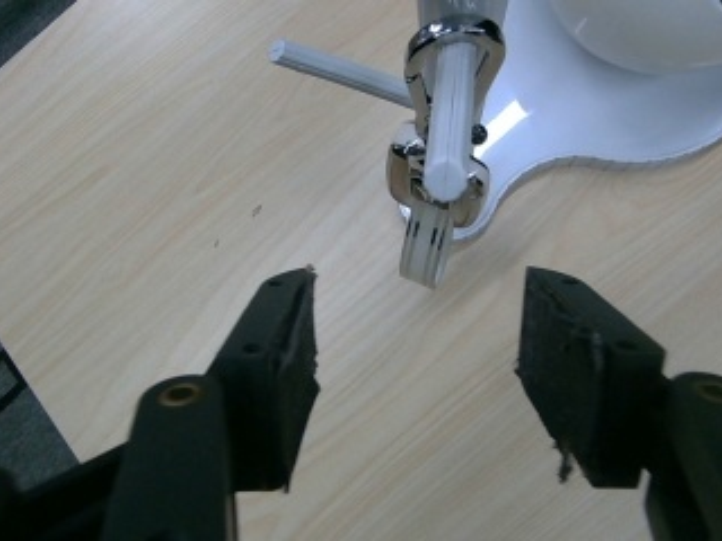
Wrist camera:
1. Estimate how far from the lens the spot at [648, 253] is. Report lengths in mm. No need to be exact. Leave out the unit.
275
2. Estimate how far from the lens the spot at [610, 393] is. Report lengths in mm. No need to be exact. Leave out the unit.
70
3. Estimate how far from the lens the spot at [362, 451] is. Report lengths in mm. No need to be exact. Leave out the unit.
290
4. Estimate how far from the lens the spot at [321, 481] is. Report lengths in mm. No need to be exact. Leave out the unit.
292
